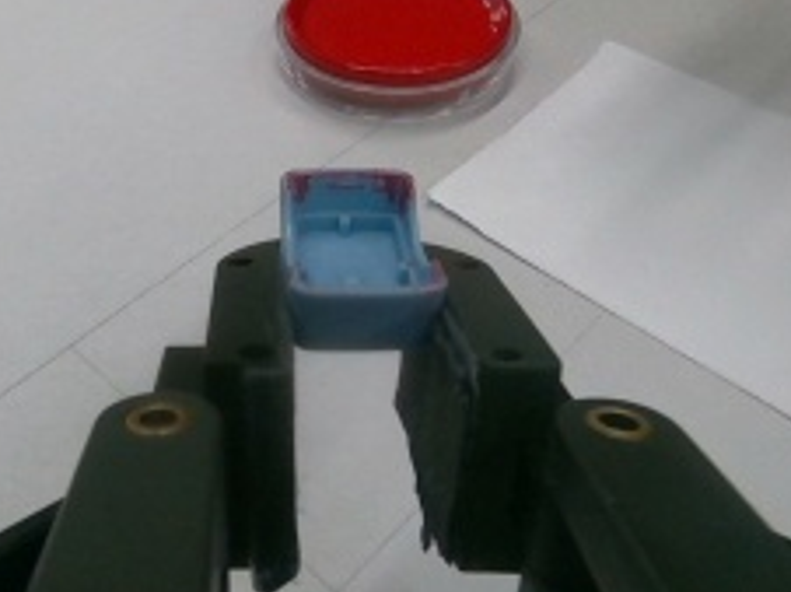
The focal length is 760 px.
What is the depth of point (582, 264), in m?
0.203
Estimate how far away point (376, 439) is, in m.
0.174
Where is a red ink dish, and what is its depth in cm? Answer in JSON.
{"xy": [400, 29], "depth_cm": 24.7}
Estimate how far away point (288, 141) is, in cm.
23.6
